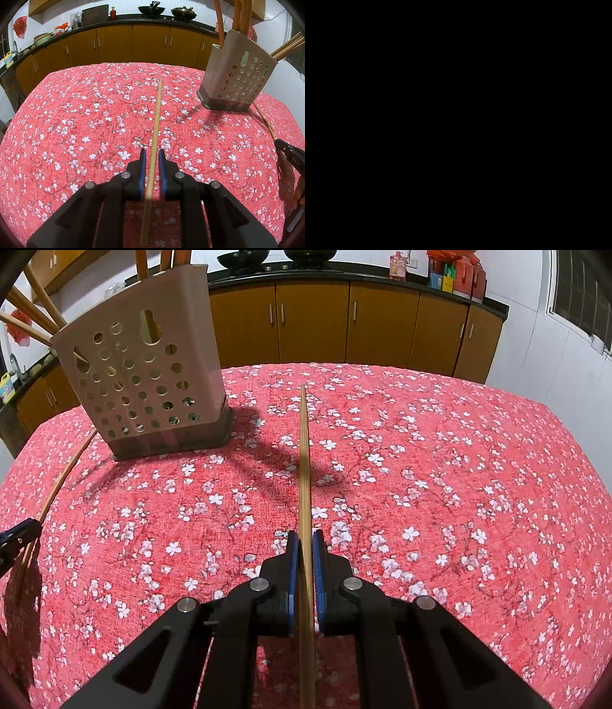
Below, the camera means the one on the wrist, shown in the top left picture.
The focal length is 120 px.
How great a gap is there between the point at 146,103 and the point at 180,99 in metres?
0.062

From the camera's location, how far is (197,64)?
1220 mm

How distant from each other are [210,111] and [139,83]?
0.144 meters

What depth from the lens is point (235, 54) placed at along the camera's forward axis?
0.108 meters

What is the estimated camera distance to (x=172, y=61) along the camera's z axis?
1.199m

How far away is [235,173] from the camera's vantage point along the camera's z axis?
0.118 meters

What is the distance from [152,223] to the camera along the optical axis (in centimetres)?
8.3

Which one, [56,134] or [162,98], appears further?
[162,98]

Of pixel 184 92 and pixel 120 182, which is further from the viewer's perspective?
pixel 184 92

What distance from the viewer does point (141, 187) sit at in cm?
6.8

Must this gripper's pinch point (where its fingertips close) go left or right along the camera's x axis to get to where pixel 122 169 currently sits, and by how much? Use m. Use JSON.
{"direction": "left", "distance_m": 0.032}

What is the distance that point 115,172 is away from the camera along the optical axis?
4.47 inches

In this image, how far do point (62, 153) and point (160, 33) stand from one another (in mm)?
1280

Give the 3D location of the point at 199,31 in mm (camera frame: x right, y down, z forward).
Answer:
(513, -1002, 888)

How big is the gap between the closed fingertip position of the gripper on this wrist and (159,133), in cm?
3.2

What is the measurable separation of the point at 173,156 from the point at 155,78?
17.2 centimetres

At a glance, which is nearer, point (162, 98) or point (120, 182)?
point (120, 182)

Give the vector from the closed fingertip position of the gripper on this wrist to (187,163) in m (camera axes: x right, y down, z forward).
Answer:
(0.042, 0.010, -0.003)

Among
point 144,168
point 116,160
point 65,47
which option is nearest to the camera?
point 144,168

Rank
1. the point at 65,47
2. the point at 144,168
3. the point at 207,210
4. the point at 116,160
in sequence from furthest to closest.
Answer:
the point at 65,47 → the point at 116,160 → the point at 144,168 → the point at 207,210

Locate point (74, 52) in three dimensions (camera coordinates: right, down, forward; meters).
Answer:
(-0.902, -0.836, 0.941)

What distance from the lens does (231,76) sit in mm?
139

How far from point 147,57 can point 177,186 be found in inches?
52.45

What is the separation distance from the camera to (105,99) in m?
0.185

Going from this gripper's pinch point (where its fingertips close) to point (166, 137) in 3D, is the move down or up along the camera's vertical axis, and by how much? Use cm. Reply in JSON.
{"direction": "up", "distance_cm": 1.9}

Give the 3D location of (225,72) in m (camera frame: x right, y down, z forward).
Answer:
(0.107, -0.076, 0.135)

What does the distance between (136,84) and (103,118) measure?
0.099 m
